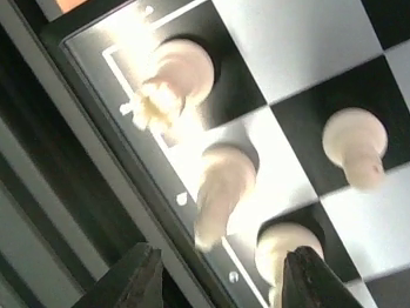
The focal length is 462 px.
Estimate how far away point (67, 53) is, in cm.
12.3
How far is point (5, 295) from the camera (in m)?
0.187
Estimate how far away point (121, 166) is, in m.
0.181
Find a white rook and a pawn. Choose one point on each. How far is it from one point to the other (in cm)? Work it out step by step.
White rook: at (180, 71), depth ≈ 11.0 cm
Pawn: at (356, 145), depth ≈ 10.9 cm
Difference across the image ≈ 4.5 cm
Depth difference = 11.0 − 10.9 = 0.1 cm
Distance = √(difference across the image² + depth difference²) = √(4.5² + 0.1²) = 4.5 cm
